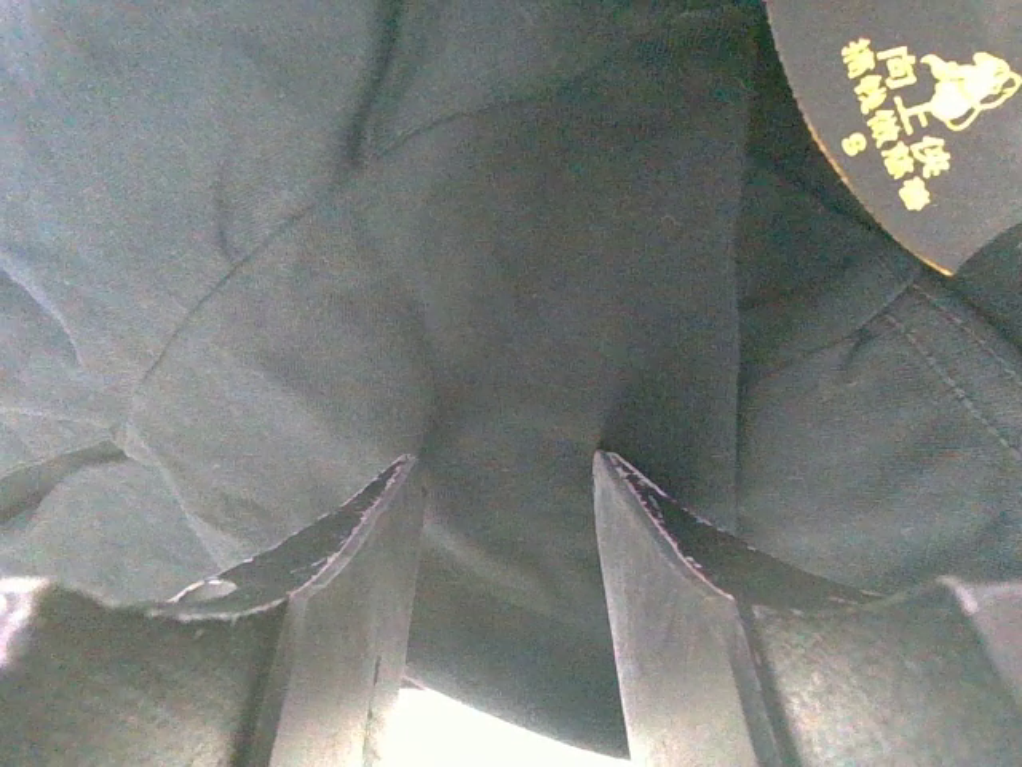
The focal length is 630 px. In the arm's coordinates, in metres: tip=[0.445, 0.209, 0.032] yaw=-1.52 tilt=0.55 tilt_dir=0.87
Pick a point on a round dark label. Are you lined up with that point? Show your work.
Round dark label: at (911, 96)
Spot straight below the gripper: (515, 453)
Offset right in the picture ≈ 0.063 m
Offset up in the picture ≈ 0.082 m
Picture right, in the arm's axes = (cos(yaw), sin(yaw)) = (cos(-1.52), sin(-1.52)) = (0.051, -0.999)
Picture up, in the arm's axes = (-sin(yaw), cos(yaw)) = (0.999, 0.051)
Move = offset right * picture right + offset up * picture up = 0.063 * (0.051, -0.999) + 0.082 * (0.999, 0.051) = (0.085, -0.059) m
Goal = tip + move = (0.445, 0.209) + (0.085, -0.059) = (0.530, 0.150) m
Distance to move = sqrt(0.085^2 + (-0.059)^2) = 0.103 m
Lined up (within 0.02 m)? 0.103 >= 0.02, so no
